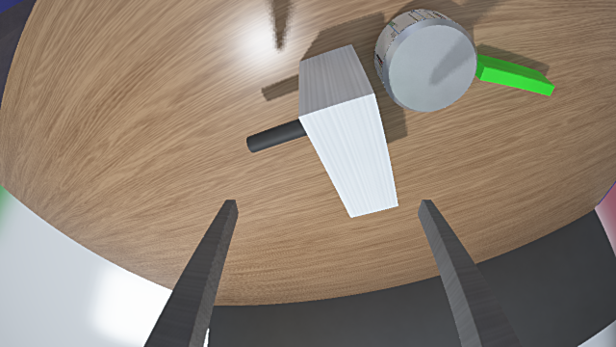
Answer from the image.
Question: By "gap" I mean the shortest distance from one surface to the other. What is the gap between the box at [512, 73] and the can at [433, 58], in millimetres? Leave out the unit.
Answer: 8

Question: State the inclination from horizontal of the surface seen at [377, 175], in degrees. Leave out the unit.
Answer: 0

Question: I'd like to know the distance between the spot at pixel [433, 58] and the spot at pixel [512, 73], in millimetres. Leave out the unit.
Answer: 91

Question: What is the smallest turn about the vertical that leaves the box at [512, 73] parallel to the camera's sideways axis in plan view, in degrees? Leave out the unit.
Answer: 1

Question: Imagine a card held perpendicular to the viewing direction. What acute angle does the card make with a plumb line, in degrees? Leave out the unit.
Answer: 41

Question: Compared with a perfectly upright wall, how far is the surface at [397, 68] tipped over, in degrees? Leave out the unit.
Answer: 90

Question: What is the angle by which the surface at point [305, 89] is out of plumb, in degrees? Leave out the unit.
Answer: 0

